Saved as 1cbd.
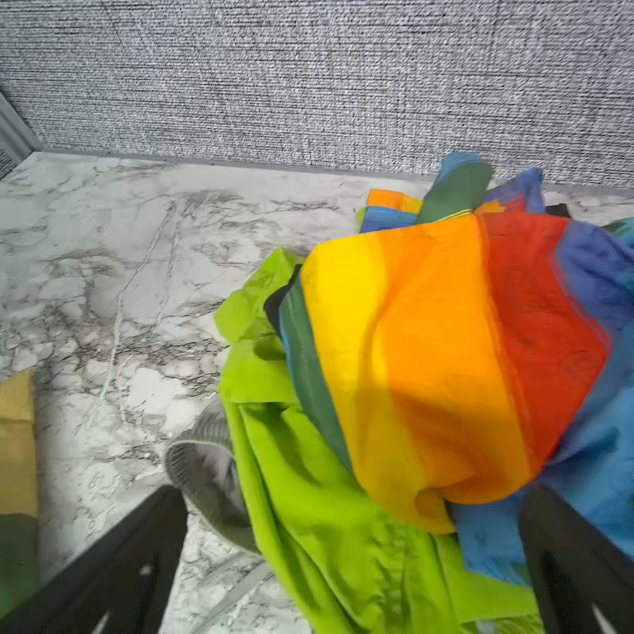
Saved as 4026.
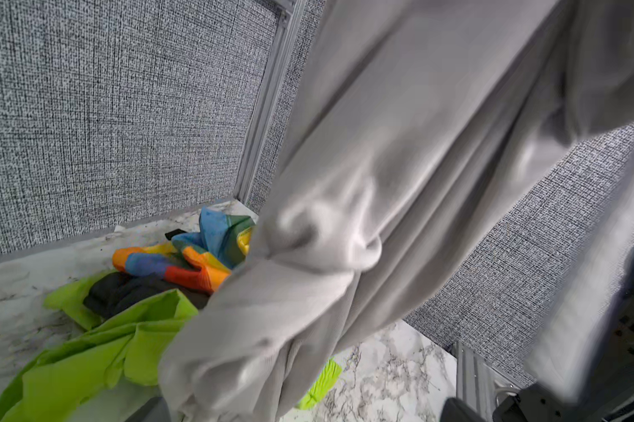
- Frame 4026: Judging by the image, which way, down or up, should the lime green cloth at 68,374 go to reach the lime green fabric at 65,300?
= up
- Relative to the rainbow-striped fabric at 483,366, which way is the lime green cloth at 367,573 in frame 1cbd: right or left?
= left
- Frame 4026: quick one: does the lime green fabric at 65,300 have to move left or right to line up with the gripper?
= right
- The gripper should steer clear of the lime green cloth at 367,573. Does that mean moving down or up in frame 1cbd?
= up
